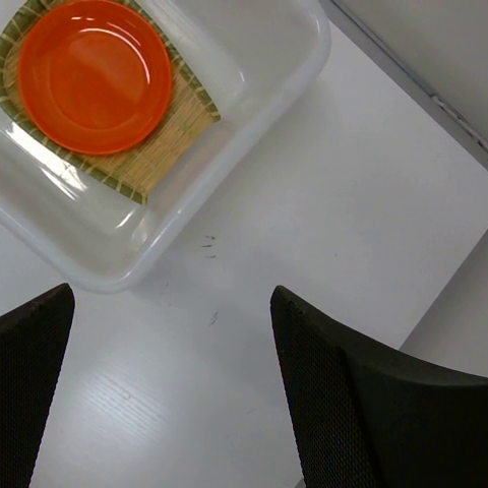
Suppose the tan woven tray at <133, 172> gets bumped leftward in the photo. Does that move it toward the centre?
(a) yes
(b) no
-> b
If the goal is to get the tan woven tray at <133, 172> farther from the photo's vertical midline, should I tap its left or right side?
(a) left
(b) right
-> b
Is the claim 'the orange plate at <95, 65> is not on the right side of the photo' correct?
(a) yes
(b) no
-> a
